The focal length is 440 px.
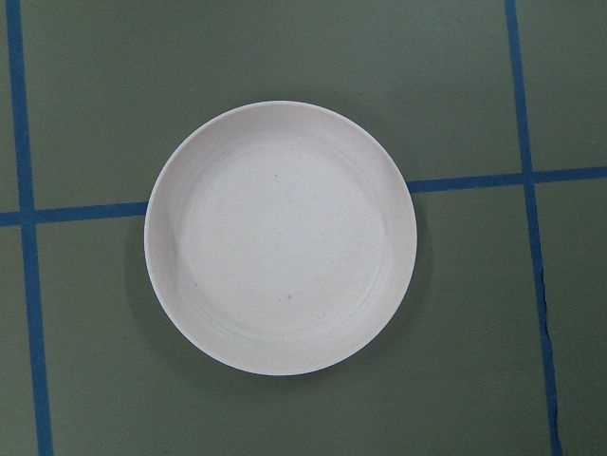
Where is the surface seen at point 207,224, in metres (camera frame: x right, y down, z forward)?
(-0.074, -0.004, 0.338)

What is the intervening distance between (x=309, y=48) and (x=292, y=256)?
0.170m

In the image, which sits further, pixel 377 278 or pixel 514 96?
pixel 514 96

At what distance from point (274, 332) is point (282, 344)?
10mm

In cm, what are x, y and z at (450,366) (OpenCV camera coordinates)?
(12.3, 11.4, 36.7)

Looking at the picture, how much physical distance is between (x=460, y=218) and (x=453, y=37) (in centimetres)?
15.7

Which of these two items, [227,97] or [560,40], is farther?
[560,40]

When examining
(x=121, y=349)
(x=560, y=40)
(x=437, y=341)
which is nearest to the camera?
(x=121, y=349)

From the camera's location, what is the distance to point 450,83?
1.241ft

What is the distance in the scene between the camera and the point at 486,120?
15.03 inches

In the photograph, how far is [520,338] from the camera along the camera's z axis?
0.378m

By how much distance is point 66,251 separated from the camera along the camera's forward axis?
1.075 feet

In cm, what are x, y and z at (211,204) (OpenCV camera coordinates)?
(-7.1, -1.9, 33.9)

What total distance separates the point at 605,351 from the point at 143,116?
1.446ft

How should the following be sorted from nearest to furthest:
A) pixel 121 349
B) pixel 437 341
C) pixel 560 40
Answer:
1. pixel 121 349
2. pixel 437 341
3. pixel 560 40

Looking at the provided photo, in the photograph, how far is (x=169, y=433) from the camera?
33.2cm

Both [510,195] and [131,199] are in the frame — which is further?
[510,195]

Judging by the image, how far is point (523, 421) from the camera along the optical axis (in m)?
0.375

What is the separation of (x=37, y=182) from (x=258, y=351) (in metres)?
0.207

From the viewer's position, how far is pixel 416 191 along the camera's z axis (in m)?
0.369

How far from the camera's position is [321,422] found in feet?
1.145

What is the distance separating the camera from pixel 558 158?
1.281ft

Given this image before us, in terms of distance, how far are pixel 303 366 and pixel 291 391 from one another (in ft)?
0.113
